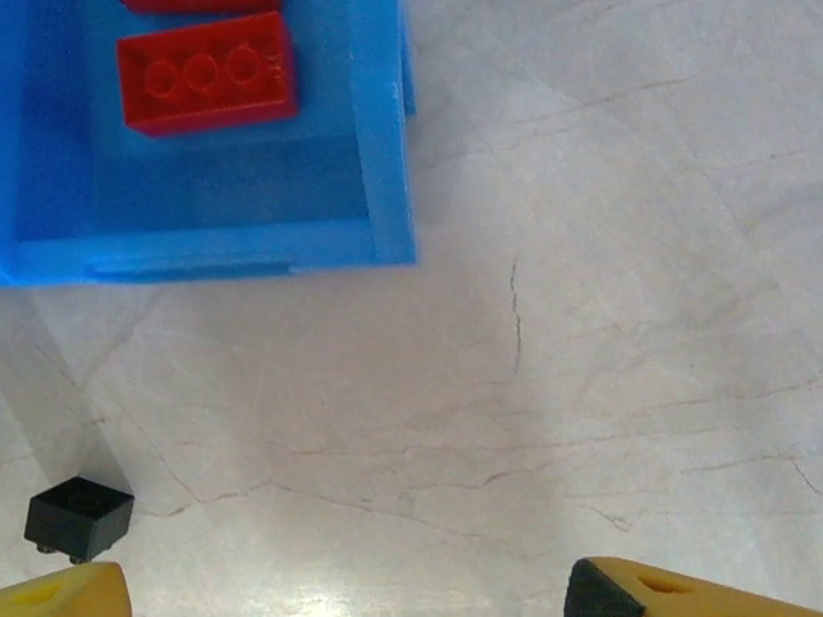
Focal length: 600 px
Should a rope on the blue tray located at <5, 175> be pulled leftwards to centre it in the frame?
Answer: no
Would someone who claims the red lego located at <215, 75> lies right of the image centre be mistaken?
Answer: yes
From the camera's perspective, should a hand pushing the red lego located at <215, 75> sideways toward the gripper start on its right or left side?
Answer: left
